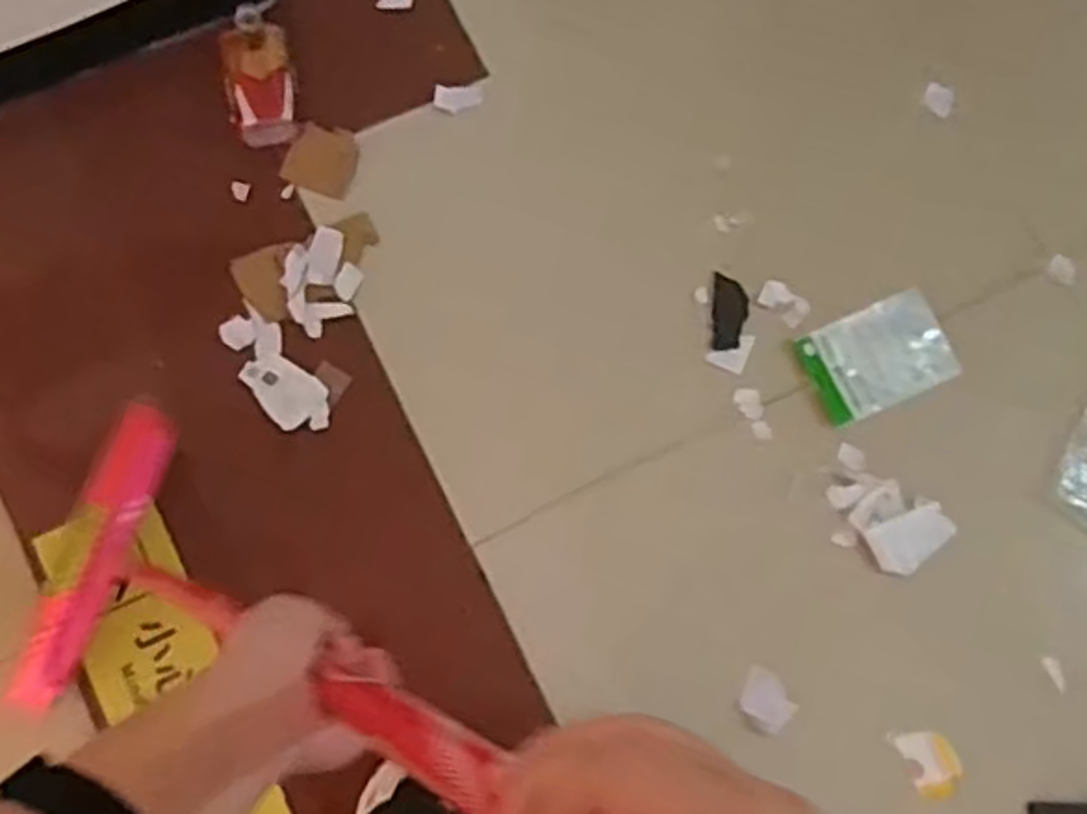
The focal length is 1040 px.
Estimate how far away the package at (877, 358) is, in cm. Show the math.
Endpoints: (811, 390), (942, 328)
Real span ≈ 16.8 cm
Apparent span = √((942 − 811)² + (390 − 328)²) = 145 px
Depth = focal length × real span / apparent span = 1040 × 16.8 / 145 = 120.5 cm
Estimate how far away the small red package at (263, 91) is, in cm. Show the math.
Endpoints: (250, 22), (270, 147)
Real span ≈ 14.7 cm
Apparent span = √((270 − 250)² + (147 − 22)²) = 127 px
Depth = focal length × real span / apparent span = 1040 × 14.7 / 127 = 120.4 cm
